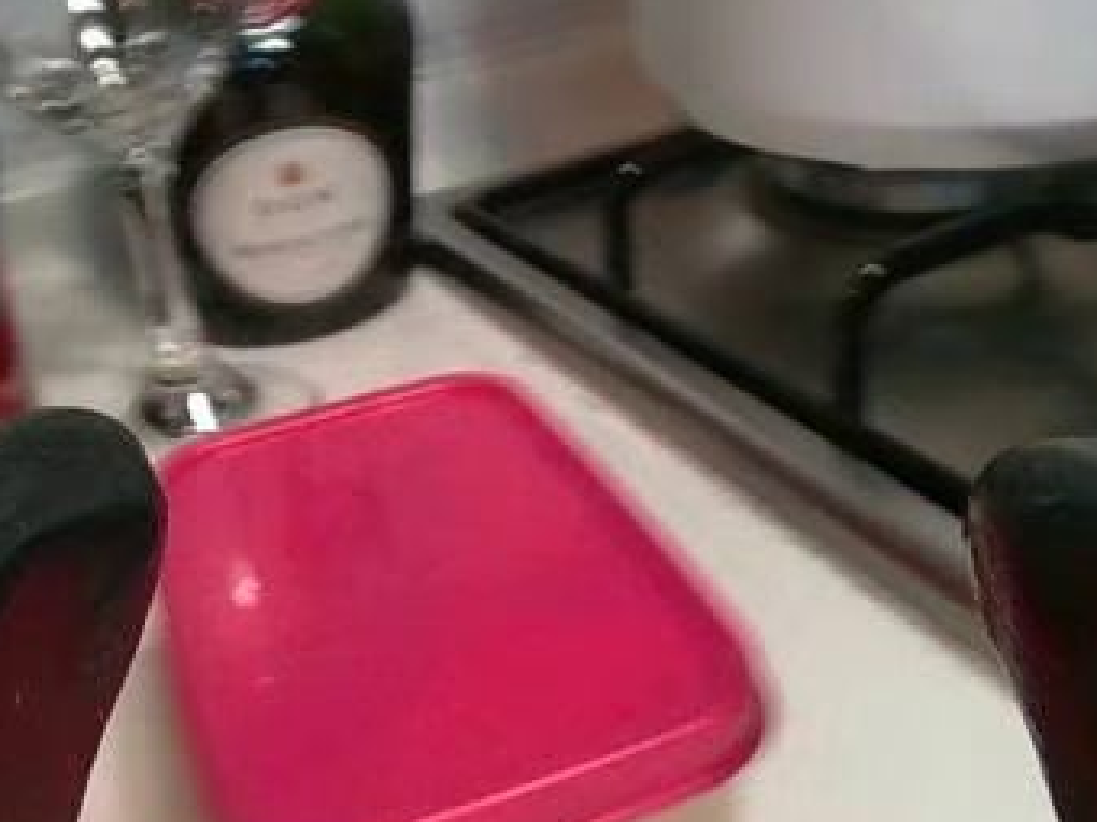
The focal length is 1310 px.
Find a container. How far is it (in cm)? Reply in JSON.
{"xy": [472, 710], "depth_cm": 14.7}
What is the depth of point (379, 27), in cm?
37.1
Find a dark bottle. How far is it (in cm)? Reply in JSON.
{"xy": [295, 188], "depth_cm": 36.2}
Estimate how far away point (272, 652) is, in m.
0.159
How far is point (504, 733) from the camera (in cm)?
14.3
